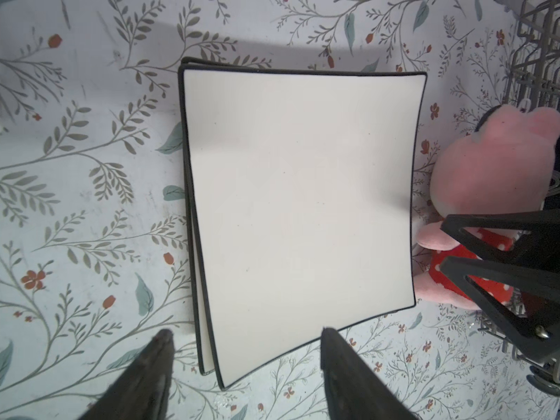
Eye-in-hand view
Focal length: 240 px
- Distance between the spot at pixel (335, 74) and the spot at pixel (291, 340) please
Report lengths in cm. Digits only.
= 21.0
- The spot at pixel (174, 132) — depth (cm)? Digits only.
= 16.6
- distance camera the spot at pixel (291, 340)
Report lengths in cm. Digits only.
= 21.0
- Is the spot at pixel (64, 345) nearer to the point the photo was taken from than the spot at pixel (456, 213)?
= yes
- Figure out whether the spot at pixel (428, 81) or the spot at pixel (335, 74) is nearer the camera.
= spot at pixel (335, 74)
- what is distance of the spot at pixel (477, 79) to the camera
Report lengths in cm. Digits only.
= 32.9
- Calculate the distance from the spot at pixel (428, 81) to the spot at pixel (64, 345). Report lengths in cm. Digits only.
= 41.6
- Not the pixel distance, the real one: how far is the spot at pixel (456, 213) from the spot at pixel (174, 132) (cm)? Digits only.
= 28.1
